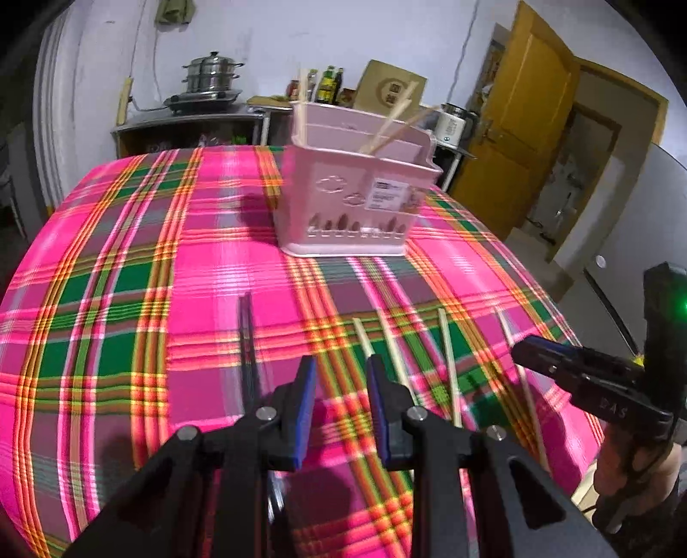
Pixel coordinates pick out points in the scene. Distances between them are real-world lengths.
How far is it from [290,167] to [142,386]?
21.6cm

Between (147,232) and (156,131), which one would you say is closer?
(147,232)

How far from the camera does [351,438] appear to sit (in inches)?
5.85

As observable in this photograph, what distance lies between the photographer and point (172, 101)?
0.72m

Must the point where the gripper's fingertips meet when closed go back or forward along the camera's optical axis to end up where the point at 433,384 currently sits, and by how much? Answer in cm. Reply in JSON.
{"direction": "forward", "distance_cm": 5.8}

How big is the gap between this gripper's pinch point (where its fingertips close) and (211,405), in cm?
8.7

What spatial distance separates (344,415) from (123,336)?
0.574ft

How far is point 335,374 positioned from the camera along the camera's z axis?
17.9 centimetres

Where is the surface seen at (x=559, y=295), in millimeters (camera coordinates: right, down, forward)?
(2123, 12, 1904)

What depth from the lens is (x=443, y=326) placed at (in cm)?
23.1

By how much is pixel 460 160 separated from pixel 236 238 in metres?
1.51

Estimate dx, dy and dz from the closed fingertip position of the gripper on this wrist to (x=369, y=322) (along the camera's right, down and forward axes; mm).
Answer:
(25, -12, 88)

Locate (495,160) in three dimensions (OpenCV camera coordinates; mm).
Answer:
(985, -853, 1303)

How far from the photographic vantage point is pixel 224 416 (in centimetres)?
13.8

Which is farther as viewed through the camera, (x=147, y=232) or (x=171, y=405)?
(x=147, y=232)

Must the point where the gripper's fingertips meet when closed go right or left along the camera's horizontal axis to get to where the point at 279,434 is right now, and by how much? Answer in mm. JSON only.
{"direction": "left", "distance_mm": 18}

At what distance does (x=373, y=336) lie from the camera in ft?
0.69

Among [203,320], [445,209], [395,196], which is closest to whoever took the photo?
[203,320]

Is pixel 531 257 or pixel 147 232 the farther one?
pixel 531 257

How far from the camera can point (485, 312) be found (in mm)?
265

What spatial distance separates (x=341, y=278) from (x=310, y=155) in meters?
0.12

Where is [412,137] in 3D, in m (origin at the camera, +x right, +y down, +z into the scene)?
(0.085, -0.184, 0.260)

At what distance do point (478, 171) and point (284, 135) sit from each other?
1171 mm

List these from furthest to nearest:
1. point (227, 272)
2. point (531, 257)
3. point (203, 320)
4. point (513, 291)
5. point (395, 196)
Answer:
1. point (531, 257)
2. point (513, 291)
3. point (395, 196)
4. point (227, 272)
5. point (203, 320)

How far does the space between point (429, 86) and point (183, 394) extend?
190.4 centimetres

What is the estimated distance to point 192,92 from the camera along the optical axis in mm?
795

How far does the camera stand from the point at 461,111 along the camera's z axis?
1.01m
